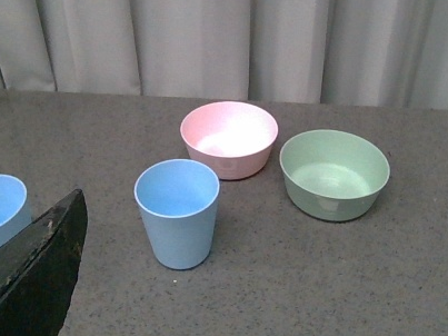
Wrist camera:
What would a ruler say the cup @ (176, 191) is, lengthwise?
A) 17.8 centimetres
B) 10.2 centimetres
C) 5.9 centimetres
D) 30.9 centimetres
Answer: B)
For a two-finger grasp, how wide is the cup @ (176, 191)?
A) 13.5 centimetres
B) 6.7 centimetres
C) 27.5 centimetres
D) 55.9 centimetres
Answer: B)
